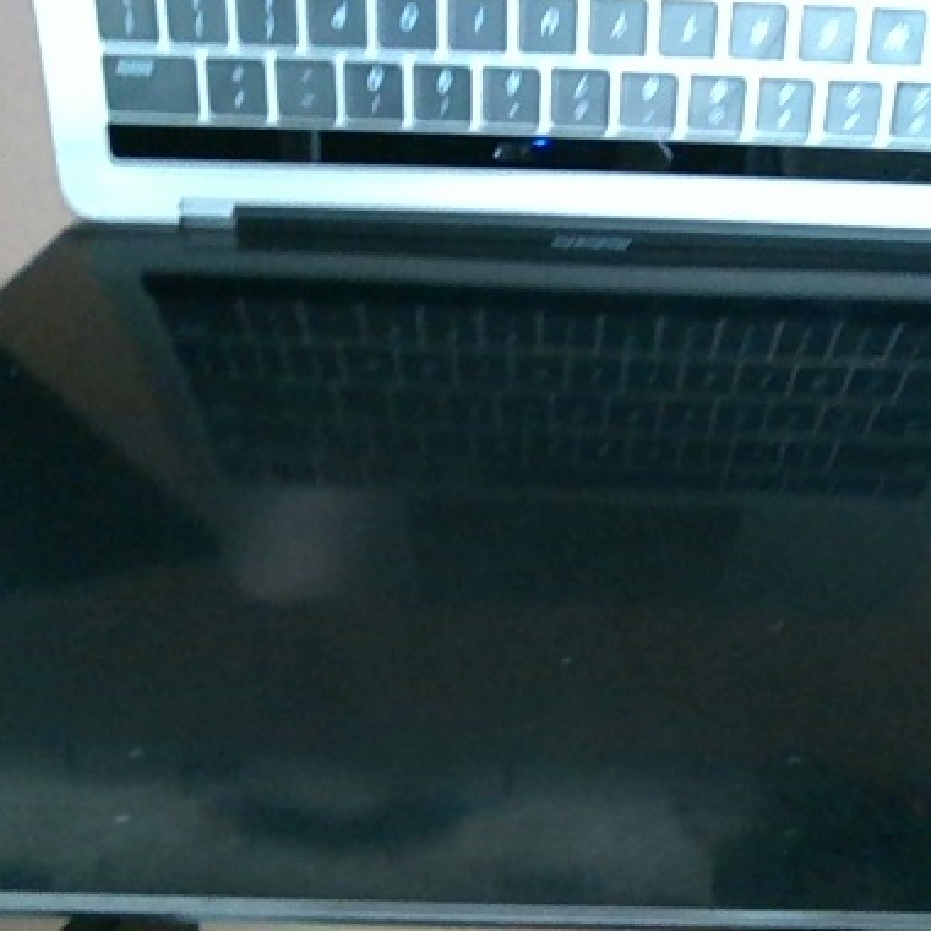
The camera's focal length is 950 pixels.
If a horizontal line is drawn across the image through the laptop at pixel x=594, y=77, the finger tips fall below it.
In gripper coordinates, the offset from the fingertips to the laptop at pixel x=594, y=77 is 25 mm right, 166 mm up and 107 mm forward.
